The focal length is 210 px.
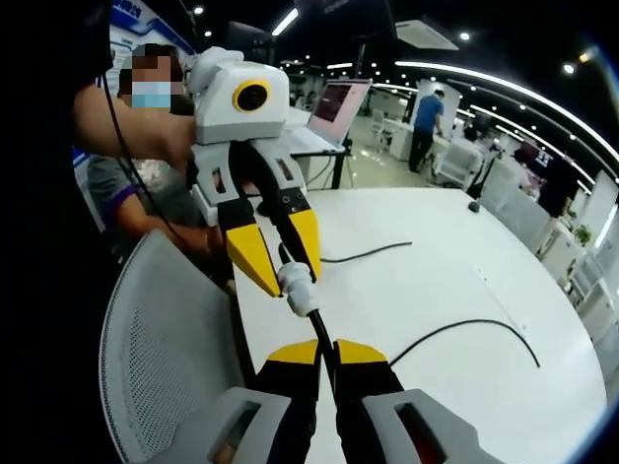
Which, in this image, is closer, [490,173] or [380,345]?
[380,345]

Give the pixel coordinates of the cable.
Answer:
(329, 345)

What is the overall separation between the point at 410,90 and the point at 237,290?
259.75 inches

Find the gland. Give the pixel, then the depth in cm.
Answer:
(297,287), 12.3 cm

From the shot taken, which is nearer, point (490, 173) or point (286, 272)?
point (286, 272)

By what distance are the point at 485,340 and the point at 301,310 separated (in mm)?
457

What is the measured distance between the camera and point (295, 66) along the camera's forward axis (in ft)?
14.88

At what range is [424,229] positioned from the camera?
589 millimetres

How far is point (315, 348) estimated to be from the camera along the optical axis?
0.09 meters

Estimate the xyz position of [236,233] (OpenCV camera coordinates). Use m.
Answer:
(-0.048, 0.001, 0.129)

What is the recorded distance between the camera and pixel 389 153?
3.99 meters

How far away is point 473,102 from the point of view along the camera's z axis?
370.2 centimetres

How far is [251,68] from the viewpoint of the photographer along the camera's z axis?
11.2 cm

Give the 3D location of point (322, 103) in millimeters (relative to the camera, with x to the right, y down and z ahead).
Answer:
(48, -516, 724)

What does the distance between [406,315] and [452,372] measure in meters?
0.15

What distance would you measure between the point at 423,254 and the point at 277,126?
488 millimetres

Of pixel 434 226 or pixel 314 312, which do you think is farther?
pixel 434 226

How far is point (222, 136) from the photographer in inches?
5.54

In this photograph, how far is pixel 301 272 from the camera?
0.423 ft
